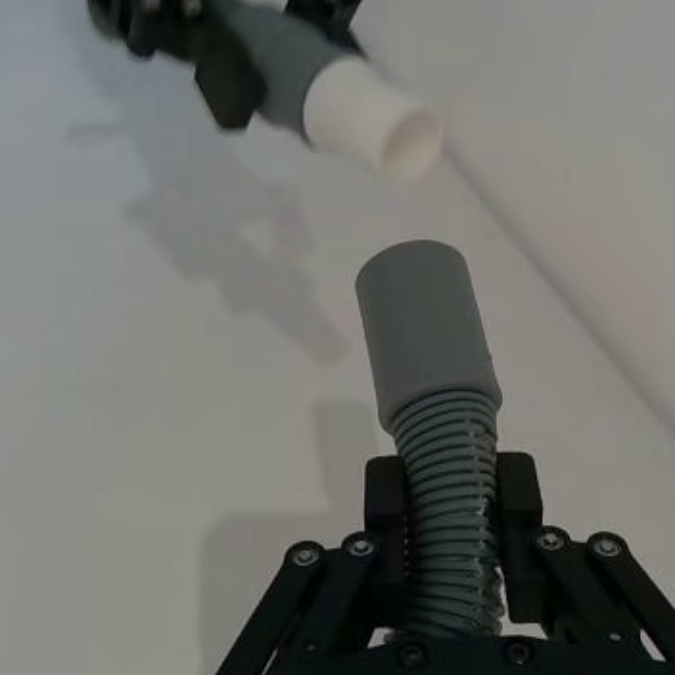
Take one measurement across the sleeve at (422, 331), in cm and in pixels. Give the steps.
True size ≈ 2.6 cm
Edges: (367, 342), (480, 320)
Apparent size = √((480 - 367)² + (342 - 320)²) = 115 px
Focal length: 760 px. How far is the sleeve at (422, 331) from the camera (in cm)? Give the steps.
Depth = focal length × true size / apparent size = 760 × 2.6 / 115 = 17.2 cm
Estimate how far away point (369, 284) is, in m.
0.18
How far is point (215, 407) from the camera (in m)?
0.33
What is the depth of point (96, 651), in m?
0.25
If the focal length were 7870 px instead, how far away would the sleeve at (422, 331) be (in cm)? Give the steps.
Depth = focal length × true size / apparent size = 7870 × 2.6 / 115 = 177.9 cm
